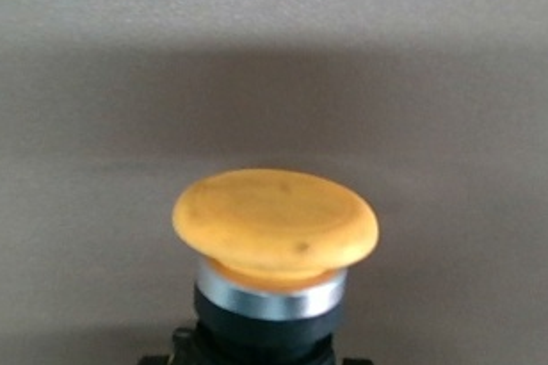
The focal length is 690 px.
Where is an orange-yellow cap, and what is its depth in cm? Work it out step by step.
Location: (274, 228)
Opposite edges: (177, 230), (378, 230)
Size in the image = 378 - 177 = 201 px
Real size ≈ 3.8 cm
Depth = focal length × real size / size in the image = 690 × 3.8 / 201 = 13.0 cm
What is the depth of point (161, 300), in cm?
17.7
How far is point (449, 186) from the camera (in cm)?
17.6
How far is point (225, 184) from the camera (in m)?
0.141
